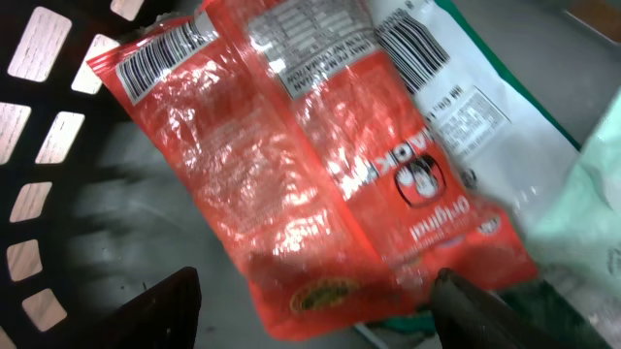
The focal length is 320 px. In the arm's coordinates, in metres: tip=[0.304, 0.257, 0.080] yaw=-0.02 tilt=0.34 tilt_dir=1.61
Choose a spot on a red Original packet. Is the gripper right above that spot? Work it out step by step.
Red Original packet: pixel (259, 91)
Where the gripper would land: (311, 256)
Gap right in the picture ≈ -0.019 m
Gap up in the picture ≈ 0.061 m
Picture right, in the arm's axes = (cos(yaw), sin(yaw)) = (cos(-0.02), sin(-0.02)) = (1.000, -0.020)
Picture up, in the arm's axes = (-sin(yaw), cos(yaw)) = (0.020, 1.000)
Move = gap right × picture right + gap up × picture up = -0.019 × (1.000, -0.020) + 0.061 × (0.020, 1.000) = (-0.018, 0.061) m
Goal = tip + move = (0.304, 0.257) + (-0.018, 0.061) = (0.286, 0.318) m
Distance to move = √((-0.018)² + 0.061²) = 0.064 m
Lined up (within 0.02 m)? 0.064 ≥ 0.02, so no
